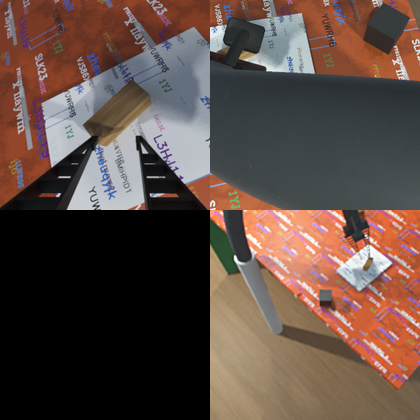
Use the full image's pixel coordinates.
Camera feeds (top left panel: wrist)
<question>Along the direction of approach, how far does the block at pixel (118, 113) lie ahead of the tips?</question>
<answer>About 1.1 centimeters</answer>
